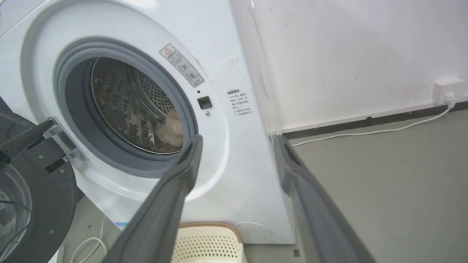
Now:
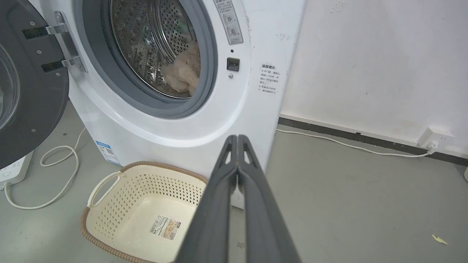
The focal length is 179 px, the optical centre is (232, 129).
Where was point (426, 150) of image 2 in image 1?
[446, 105]
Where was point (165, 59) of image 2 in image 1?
[159, 122]
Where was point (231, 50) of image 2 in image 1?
[198, 91]
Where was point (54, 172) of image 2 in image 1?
out of view
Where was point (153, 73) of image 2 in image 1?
[151, 139]
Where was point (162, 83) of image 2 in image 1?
[162, 144]
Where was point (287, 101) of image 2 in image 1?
[284, 115]
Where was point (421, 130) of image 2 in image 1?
[429, 88]
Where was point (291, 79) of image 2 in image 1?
[278, 95]
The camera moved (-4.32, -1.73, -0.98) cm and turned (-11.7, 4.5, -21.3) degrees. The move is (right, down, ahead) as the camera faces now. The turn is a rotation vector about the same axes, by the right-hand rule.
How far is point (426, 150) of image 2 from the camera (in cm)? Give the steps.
Same point in image 1: (446, 105)
Lens distortion: too large to triangulate
Estimated depth ≈ 77.1 cm
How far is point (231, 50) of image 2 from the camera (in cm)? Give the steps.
Same point in image 1: (198, 91)
Lens distortion: small
Without the rotation = (198, 91) rotated by (11.7, -4.5, 21.3) degrees = (205, 37)
Shift in x = 205 - 231 = -26 px
Pixels from centre = 205 - 232 = -27 px
Depth = (focal length · move right - pixels from centre · move ahead) / shift = (179 · (-4.32) - (-27) · (-0.98)) / (-26) = (-773.28 - 26.46) / (-26) = -799.74 / (-26) = 30.8 cm
